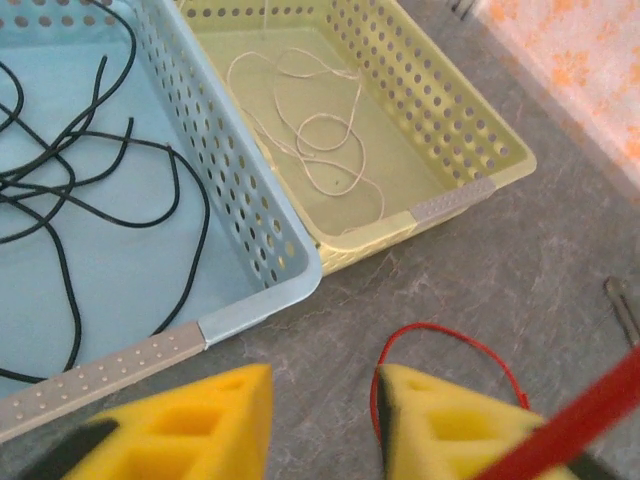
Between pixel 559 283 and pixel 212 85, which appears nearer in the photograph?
pixel 212 85

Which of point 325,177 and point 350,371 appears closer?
point 350,371

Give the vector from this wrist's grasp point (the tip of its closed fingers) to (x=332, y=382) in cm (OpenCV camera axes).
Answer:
(1.0, 5.5, 15.5)

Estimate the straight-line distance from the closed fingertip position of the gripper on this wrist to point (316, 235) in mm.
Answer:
111

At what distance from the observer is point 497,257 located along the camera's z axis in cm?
35.3

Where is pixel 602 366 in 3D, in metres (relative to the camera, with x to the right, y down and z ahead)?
(0.241, 0.106, 0.327)

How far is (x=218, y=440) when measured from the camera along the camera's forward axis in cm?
6.1

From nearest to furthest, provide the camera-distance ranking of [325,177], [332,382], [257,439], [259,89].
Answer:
1. [257,439]
2. [332,382]
3. [325,177]
4. [259,89]

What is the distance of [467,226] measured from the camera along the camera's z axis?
361 millimetres

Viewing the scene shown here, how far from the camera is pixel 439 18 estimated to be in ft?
1.851

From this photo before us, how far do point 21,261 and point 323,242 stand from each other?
174 millimetres

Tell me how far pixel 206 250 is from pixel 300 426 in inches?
4.90

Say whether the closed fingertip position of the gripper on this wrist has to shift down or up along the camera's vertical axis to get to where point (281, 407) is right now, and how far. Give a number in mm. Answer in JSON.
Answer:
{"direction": "down", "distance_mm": 64}

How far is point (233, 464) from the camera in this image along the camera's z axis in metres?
0.066

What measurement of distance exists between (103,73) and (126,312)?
7.83 inches

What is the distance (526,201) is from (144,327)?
14.92 inches

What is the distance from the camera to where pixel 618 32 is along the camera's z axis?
488 millimetres

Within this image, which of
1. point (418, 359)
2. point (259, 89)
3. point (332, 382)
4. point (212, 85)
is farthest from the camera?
point (259, 89)

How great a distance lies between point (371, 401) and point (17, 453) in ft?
0.617

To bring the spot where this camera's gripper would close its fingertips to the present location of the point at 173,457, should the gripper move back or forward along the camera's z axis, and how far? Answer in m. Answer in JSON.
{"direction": "back", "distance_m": 0.035}

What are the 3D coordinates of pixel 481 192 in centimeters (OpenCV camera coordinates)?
(10.9, -3.2, 25.6)

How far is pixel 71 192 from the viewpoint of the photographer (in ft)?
0.825

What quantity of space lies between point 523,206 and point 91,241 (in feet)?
1.279

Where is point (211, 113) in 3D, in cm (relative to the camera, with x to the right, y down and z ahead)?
(-6.2, -7.7, 23.6)

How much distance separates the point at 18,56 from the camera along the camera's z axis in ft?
0.947

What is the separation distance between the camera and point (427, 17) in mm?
553
